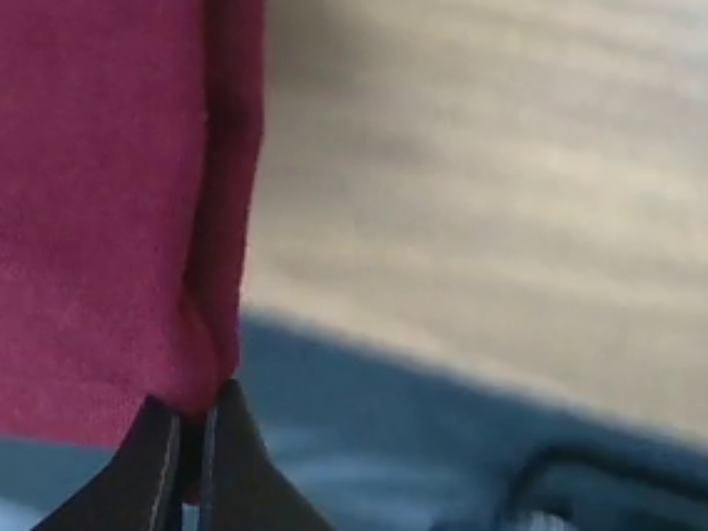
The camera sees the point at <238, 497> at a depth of 97 millimetres.
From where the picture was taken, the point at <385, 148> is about 196 millimetres away.
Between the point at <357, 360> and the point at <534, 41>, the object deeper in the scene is the point at <357, 360>.
